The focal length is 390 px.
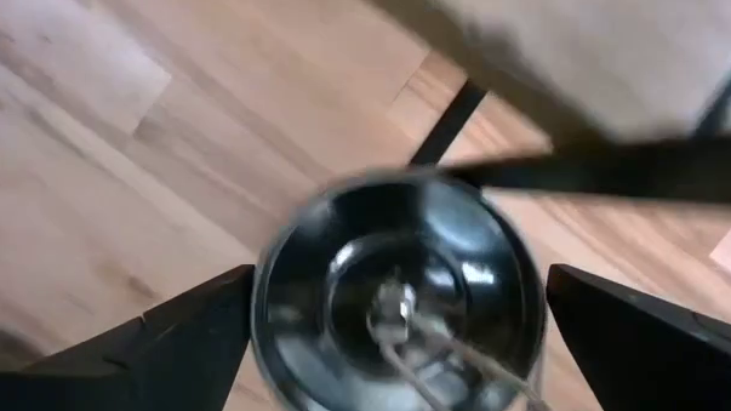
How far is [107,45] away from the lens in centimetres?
18.2

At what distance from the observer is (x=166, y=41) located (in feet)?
0.597

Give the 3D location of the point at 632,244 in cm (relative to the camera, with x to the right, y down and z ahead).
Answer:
(12.9, 1.9, 18.6)

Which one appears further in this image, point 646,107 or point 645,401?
point 646,107

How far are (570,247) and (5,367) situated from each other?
0.276 meters

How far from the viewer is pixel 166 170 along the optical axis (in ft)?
0.612

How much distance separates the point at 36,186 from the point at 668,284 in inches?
12.10

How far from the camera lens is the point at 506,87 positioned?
182 mm

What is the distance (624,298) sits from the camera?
3.12 inches

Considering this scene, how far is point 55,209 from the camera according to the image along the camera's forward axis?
187 millimetres

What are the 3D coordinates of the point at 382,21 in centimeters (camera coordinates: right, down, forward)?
(0.8, -8.5, 18.1)

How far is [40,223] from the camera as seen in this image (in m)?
0.188

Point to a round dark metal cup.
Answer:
(398,309)

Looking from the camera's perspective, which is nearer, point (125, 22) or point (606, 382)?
point (606, 382)

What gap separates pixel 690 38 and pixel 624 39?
0.101 ft

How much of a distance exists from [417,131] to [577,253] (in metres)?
0.097

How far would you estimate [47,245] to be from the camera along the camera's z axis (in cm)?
18.8
